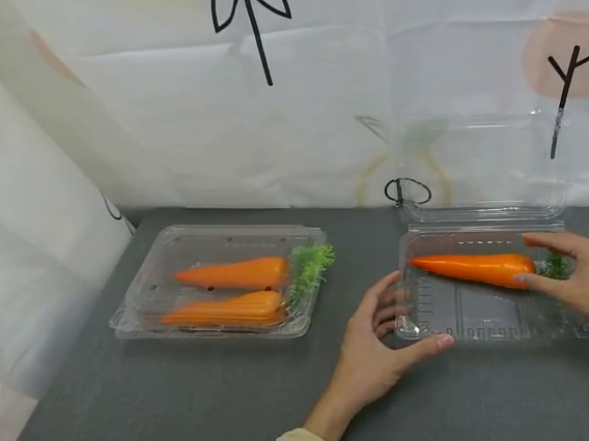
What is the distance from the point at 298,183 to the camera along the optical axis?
0.70 meters

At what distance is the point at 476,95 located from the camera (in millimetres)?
524

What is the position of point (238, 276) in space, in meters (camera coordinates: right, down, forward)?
(-0.064, 0.075, 0.634)

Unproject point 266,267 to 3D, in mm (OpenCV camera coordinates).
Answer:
(-31, 64, 623)

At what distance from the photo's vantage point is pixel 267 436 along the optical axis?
0.52m

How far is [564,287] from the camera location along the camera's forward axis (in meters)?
0.44

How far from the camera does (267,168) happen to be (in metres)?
0.69

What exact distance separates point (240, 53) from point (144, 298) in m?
0.33

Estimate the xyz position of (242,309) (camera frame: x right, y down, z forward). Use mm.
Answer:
(-55, 113, 596)

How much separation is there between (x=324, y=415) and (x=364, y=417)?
0.08 meters

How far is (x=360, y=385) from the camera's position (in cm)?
46.1

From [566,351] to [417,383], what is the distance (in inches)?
6.58

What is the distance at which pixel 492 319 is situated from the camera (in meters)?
0.54

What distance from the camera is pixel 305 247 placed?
582 mm

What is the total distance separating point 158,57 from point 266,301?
1.036 feet

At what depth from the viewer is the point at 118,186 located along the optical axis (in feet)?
2.58
